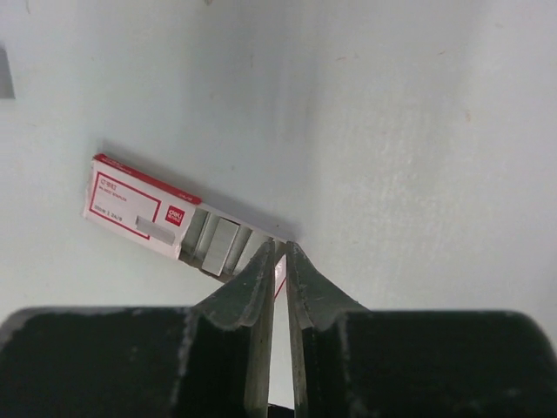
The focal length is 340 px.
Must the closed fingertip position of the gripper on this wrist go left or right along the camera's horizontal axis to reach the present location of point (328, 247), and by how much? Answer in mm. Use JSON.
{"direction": "right", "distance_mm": 28}

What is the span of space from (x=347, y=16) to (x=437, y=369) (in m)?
0.17

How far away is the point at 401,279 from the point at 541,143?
98 millimetres

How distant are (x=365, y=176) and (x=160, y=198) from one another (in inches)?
4.52

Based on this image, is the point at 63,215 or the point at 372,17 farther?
the point at 63,215

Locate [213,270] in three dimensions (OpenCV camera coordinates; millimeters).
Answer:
(-41, 35, 203)

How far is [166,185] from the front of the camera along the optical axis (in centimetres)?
19.8

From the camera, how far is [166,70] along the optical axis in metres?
0.18

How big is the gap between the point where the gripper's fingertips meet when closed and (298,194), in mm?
50

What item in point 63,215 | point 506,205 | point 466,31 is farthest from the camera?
point 63,215

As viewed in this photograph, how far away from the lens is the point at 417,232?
0.19m

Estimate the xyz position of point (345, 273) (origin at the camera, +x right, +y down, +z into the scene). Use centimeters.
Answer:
(3.7, 3.7, 20.1)

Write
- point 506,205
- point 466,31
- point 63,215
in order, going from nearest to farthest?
point 466,31, point 506,205, point 63,215

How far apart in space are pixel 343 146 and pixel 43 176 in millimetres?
187

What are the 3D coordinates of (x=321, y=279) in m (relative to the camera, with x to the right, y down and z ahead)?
(0.011, 0.020, 0.099)

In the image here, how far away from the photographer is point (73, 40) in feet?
0.60

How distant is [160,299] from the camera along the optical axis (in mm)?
226

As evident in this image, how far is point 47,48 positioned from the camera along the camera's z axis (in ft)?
0.62

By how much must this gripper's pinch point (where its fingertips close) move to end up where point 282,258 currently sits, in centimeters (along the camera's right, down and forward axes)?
(0.1, 1.0, 4.5)

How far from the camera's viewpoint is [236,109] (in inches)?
7.17

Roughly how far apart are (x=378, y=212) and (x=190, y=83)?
0.12m

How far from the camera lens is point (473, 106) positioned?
16.5 cm

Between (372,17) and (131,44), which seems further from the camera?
(131,44)

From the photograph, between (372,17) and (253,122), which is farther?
(253,122)

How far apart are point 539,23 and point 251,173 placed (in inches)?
5.95

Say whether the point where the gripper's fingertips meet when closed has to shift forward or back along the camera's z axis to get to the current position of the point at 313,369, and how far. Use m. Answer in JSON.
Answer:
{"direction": "back", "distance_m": 0.095}

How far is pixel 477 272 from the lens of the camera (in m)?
0.19
